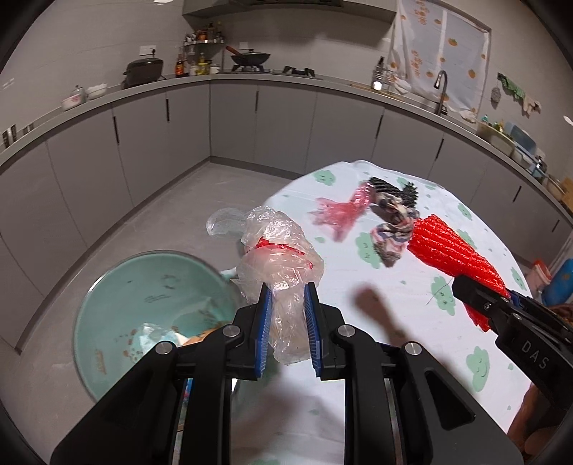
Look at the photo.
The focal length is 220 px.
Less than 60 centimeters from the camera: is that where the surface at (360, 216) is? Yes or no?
Yes
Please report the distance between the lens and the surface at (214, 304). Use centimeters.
28.9 centimeters
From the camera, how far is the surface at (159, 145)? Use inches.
44.7 inches
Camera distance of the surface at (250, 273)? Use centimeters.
12.9 centimeters
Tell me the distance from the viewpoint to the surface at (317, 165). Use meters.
1.501 meters
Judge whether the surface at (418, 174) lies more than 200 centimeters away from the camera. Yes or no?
No
